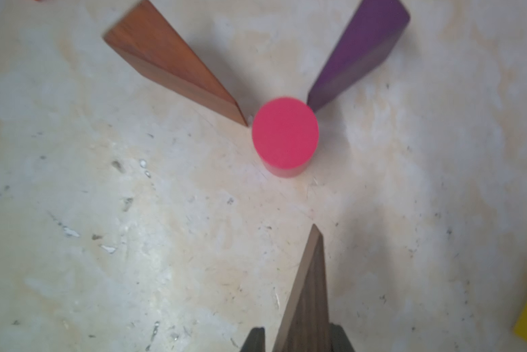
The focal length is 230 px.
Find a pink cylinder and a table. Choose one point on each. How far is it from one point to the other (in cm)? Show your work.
Pink cylinder: at (284, 131), depth ≈ 10.5 cm
Table: at (82, 196), depth ≈ 13.1 cm
Gap across the image ≈ 12.1 cm
Depth gap = 13.1 - 10.5 = 2.6 cm
Total distance = sqrt(gap across the image^2 + depth gap^2) = sqrt(12.1^2 + 2.6^2) = 12.4 cm
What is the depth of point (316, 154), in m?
0.14
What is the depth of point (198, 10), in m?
0.14
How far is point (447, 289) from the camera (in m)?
0.14
